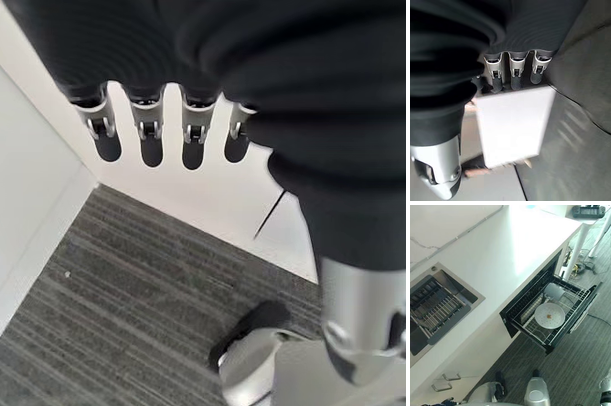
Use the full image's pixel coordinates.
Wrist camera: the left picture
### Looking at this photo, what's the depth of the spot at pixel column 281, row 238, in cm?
Roughly 51.7 centimeters from the viewpoint.

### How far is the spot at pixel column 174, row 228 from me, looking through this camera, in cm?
About 65.3 centimeters.

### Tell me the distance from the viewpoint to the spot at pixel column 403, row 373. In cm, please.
It's roughly 15.3 centimeters from the lens.

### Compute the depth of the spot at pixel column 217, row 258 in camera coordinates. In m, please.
Estimated at 0.622 meters.

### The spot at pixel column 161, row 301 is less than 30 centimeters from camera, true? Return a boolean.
false

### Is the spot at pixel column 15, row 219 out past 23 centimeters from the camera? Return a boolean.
true

